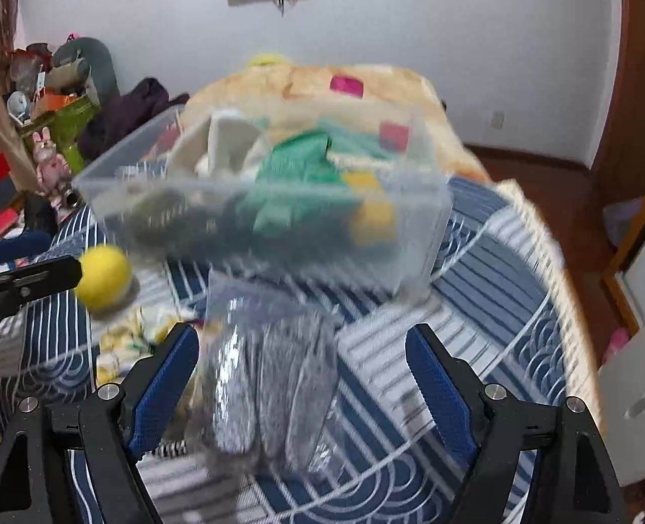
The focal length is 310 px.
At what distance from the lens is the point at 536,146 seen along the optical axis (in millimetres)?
1528

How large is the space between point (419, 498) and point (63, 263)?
0.708 feet

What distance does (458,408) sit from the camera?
2.73 inches

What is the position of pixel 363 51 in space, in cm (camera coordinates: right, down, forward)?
(21.8, -102.2, 125.5)

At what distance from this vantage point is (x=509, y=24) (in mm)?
1023

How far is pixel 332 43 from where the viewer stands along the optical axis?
1230 millimetres

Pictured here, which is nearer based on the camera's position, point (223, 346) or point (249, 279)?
point (223, 346)

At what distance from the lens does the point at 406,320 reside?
0.181 m

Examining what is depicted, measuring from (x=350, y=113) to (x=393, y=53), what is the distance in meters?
1.360

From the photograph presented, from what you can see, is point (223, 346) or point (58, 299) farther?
point (58, 299)

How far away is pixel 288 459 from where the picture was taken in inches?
4.47

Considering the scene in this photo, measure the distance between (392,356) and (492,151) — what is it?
6.133 feet

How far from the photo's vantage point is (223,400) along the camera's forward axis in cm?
11.4

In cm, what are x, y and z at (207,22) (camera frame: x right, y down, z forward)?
(-54.9, -118.5, 111.9)

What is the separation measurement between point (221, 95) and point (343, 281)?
0.726 meters

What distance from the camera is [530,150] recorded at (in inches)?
61.23

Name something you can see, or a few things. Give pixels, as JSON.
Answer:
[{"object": "green knitted glove", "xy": [304, 178]}]

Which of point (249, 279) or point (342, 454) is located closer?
point (342, 454)
